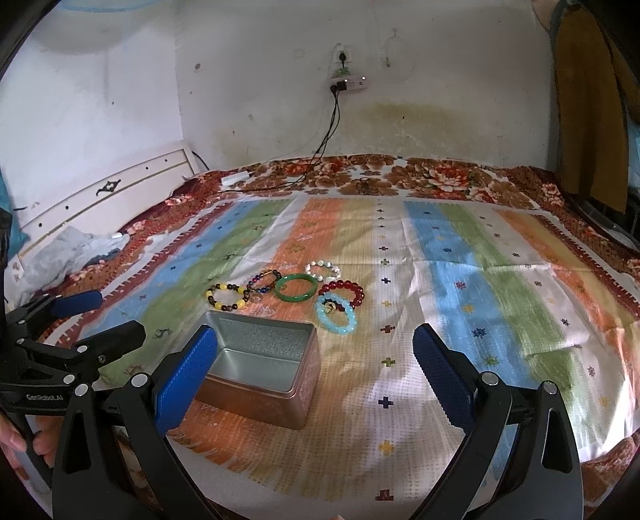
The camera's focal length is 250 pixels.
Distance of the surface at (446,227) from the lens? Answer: about 22.6 in
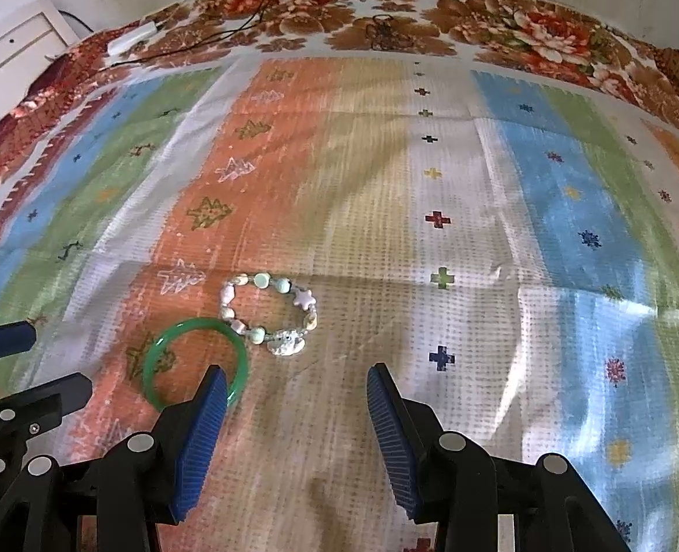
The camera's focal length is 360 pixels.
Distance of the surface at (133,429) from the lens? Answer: about 7.3 in
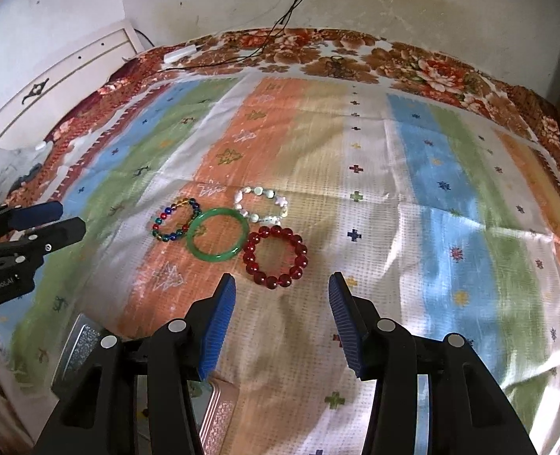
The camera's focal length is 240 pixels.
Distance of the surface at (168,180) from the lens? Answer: about 13.0 in
